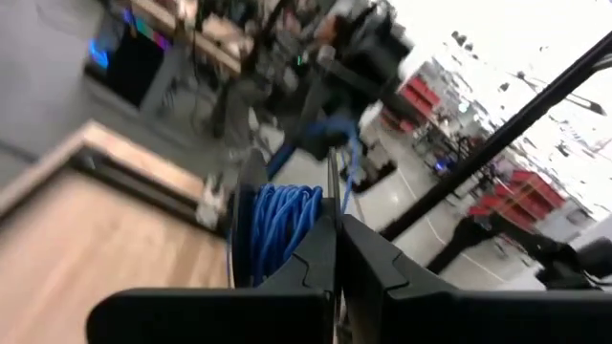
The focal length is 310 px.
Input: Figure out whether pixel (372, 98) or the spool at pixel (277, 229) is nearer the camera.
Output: the spool at pixel (277, 229)
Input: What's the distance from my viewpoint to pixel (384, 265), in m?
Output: I'd say 0.068m.
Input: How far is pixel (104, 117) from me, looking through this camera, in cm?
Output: Maybe 195.0cm.
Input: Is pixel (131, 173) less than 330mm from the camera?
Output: no
